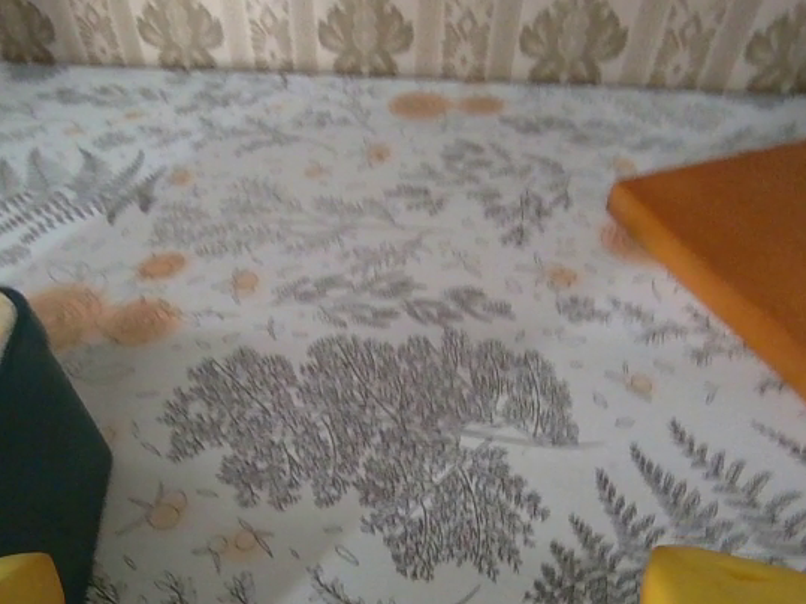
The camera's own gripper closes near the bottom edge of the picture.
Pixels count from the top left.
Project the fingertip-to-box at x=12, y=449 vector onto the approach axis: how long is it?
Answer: About 5.1 centimeters along the axis.
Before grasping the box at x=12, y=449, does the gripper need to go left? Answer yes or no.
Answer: Yes.
